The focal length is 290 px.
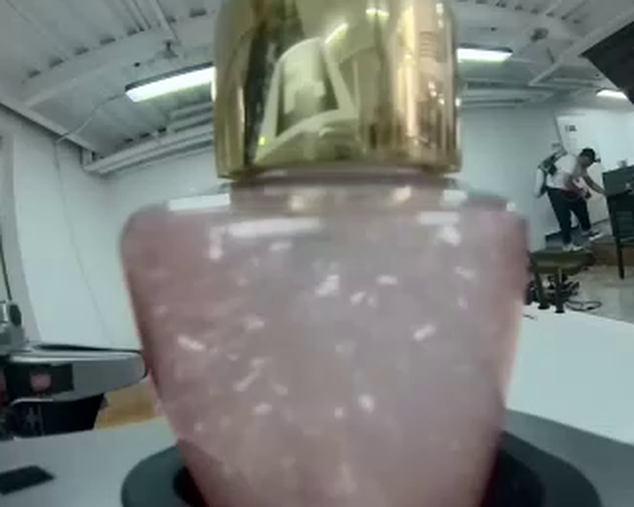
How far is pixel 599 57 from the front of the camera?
2258 mm

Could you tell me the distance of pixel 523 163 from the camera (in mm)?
3767

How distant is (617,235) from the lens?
6.712 feet

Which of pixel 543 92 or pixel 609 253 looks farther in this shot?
pixel 543 92

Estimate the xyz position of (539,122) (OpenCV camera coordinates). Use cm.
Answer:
(357.5, -220.6, 376.9)

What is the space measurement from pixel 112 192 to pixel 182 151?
1110 millimetres

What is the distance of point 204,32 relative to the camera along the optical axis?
199.1 centimetres

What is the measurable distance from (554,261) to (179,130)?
4941 millimetres

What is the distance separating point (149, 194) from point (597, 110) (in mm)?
7615

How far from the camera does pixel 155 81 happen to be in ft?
6.873

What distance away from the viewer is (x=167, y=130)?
3.527 metres

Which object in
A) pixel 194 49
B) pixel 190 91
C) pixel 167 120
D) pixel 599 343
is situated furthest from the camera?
pixel 167 120

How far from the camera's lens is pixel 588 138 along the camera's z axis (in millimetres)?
3718

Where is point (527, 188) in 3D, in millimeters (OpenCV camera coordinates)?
(3197, -1016, 3769)

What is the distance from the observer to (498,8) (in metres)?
2.013

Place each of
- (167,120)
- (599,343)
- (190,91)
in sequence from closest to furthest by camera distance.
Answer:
(599,343) → (190,91) → (167,120)

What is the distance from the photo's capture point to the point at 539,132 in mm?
3768

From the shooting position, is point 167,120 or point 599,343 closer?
point 599,343

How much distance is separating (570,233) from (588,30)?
2542 mm

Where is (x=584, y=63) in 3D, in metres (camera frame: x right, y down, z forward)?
(3.464, -2.614, 2.556)

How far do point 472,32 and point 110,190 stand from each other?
4696 mm

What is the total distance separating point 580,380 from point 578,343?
236 millimetres
